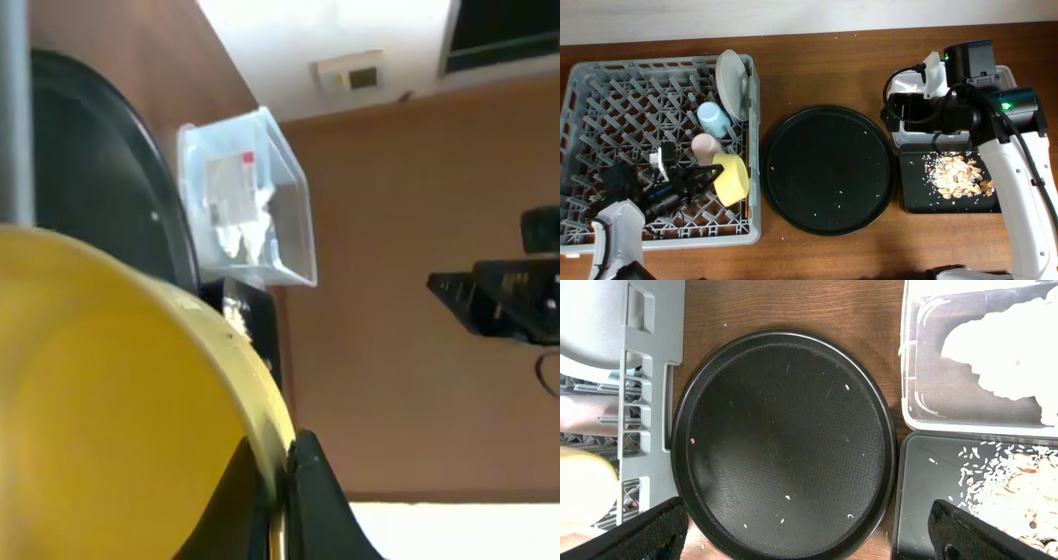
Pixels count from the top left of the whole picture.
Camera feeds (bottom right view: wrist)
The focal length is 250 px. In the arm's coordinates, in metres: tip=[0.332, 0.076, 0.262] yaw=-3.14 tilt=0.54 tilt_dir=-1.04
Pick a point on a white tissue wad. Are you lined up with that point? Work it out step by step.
White tissue wad: pixel (1003, 350)
Where the gripper would land: (863, 451)
Gap right in the image ≈ 0.161 m
Gap up in the image ≈ 0.122 m
Image right, in the arm's axes = (cos(yaw), sin(yaw)) = (cos(-3.14), sin(-3.14)) = (-1.000, -0.002)
Image up, in the arm's axes = (-sin(yaw), cos(yaw)) = (0.002, -1.000)
Move = gap right × image right + gap up × image up = 0.161 × (-1.000, -0.002) + 0.122 × (0.002, -1.000) = (-0.161, -0.122) m
Goal = tip + move = (0.332, 0.076) + (-0.161, -0.122) = (0.171, -0.046) m
Length of the move = √((-0.161)² + (-0.122)²) = 0.202 m
Lined up (within 0.02 m)? 0.202 ≥ 0.02, so no
